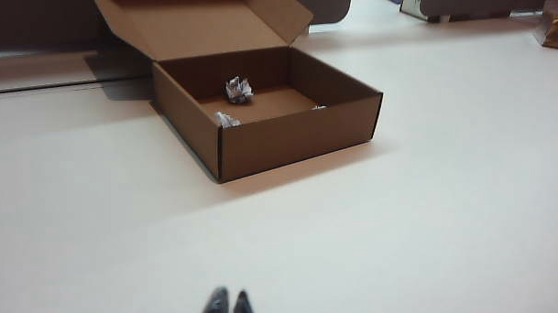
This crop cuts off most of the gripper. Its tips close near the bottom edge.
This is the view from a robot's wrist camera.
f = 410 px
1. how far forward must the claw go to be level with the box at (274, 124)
297 millimeters
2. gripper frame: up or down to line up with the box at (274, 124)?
down
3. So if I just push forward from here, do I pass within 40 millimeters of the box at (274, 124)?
no
